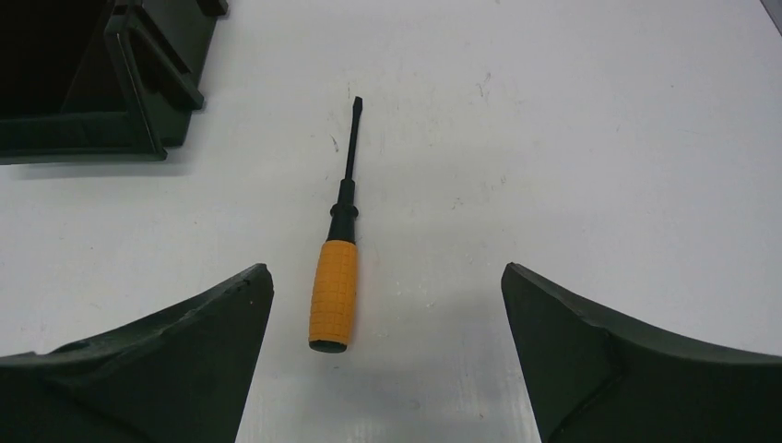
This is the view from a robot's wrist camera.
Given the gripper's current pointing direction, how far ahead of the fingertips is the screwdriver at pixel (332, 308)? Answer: approx. 0.7 centimetres
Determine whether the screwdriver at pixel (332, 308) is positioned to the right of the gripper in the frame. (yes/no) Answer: no
